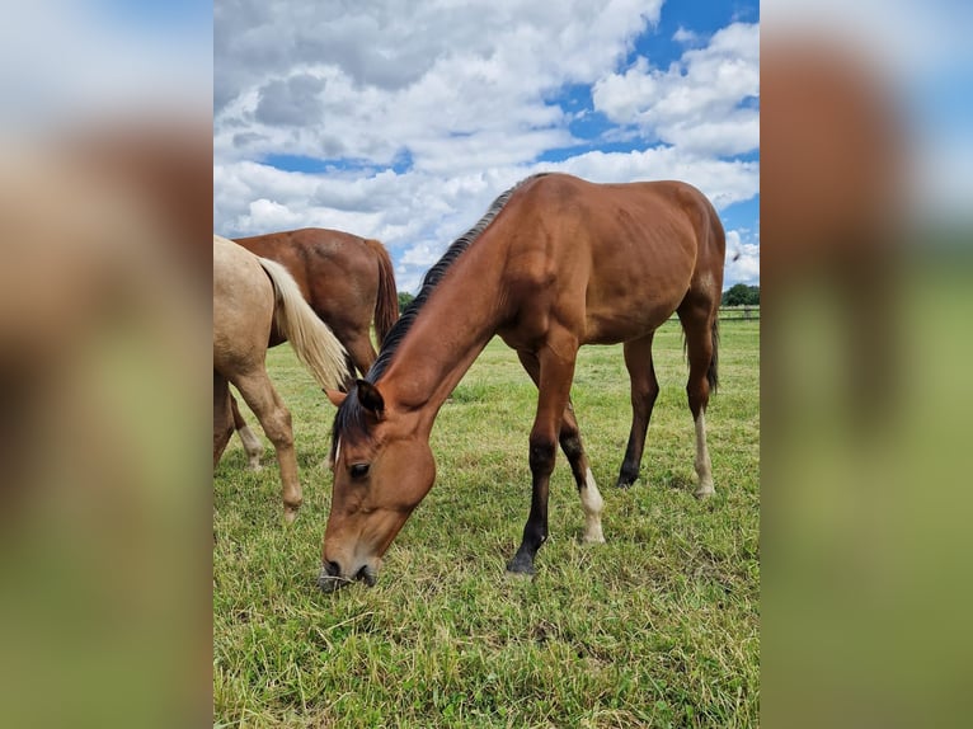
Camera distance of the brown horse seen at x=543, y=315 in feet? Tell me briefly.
7.3 feet, roughly.
